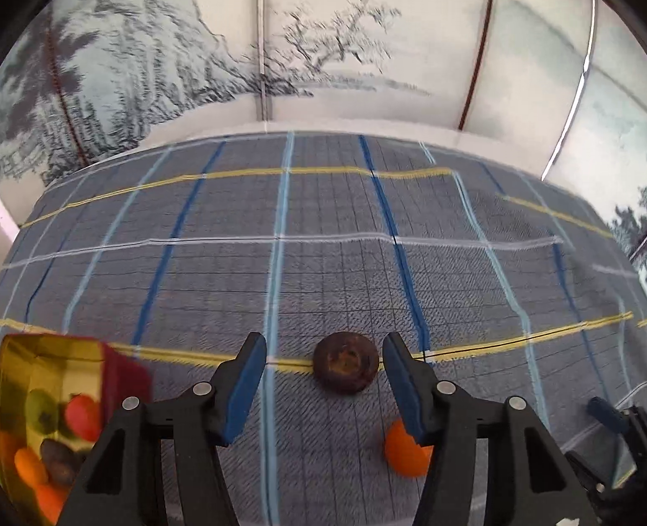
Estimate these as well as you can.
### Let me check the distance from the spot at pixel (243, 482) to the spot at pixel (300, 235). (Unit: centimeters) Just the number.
19.1

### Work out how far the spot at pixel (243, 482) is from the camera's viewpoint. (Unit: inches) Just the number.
4.0

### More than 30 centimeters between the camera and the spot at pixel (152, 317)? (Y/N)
N

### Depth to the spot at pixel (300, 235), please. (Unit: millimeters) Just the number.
221

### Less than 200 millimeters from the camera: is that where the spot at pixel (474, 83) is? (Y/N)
N

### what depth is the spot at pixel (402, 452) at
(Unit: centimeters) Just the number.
9.9

